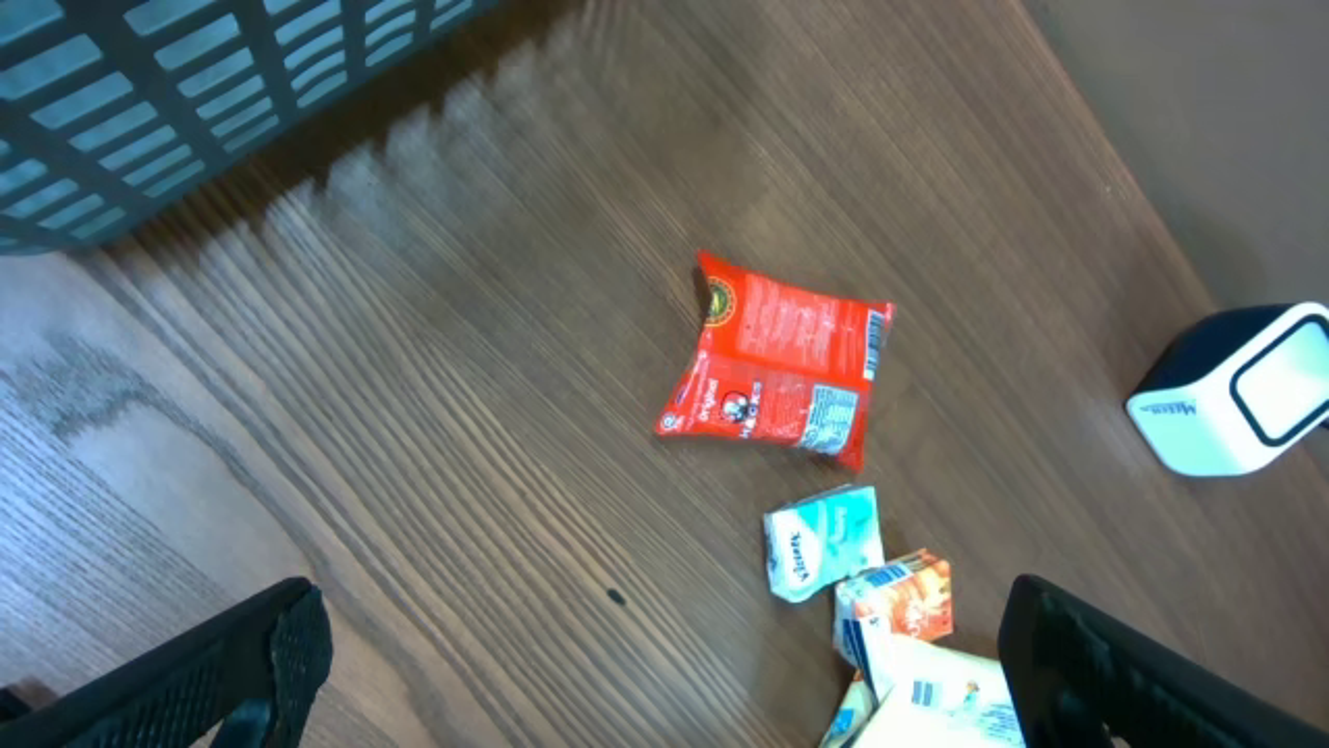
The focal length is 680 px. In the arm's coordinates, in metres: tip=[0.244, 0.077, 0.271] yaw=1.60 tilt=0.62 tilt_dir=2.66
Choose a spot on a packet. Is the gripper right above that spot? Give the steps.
Packet: pixel (781, 372)
Where the gripper would land: (491, 474)
Gap right in the picture ≈ 0.158 m
Gap up in the picture ≈ 0.057 m
Picture right, in the arm's axes = (cos(yaw), sin(yaw)) = (cos(1.60), sin(1.60)) = (-0.029, 1.000)
Picture up, in the arm's axes = (-sin(yaw), cos(yaw)) = (-1.000, -0.029)
Move = gap right * picture right + gap up * picture up = 0.158 * (-0.029, 1.000) + 0.057 * (-1.000, -0.029) = (-0.062, 0.156) m
Target = tip + move = (0.244, 0.077) + (-0.062, 0.156) = (0.182, 0.233) m
Length of the move = sqrt((-0.062)^2 + 0.156^2) = 0.168 m
Lined up (within 0.02 m)? 0.168 >= 0.02, so no
